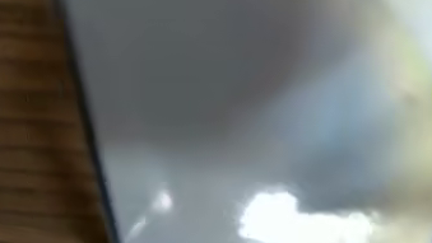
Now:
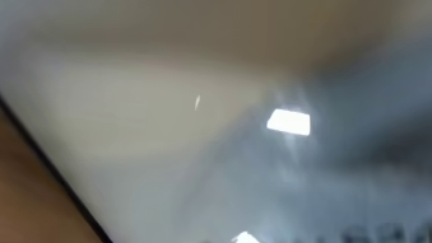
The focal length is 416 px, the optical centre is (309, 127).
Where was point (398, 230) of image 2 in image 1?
out of view
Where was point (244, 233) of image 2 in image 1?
out of view
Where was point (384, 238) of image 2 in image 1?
out of view
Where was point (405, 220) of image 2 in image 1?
out of view
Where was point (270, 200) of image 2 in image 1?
out of view
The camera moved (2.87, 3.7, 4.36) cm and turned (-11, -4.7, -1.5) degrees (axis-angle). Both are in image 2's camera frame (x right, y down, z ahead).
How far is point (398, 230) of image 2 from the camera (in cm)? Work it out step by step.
In image 1: out of view, so can't triangulate
Depth ≈ 8.9 cm
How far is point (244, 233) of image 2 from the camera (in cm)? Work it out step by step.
In image 1: out of view, so can't triangulate
Depth ≈ 9.0 cm
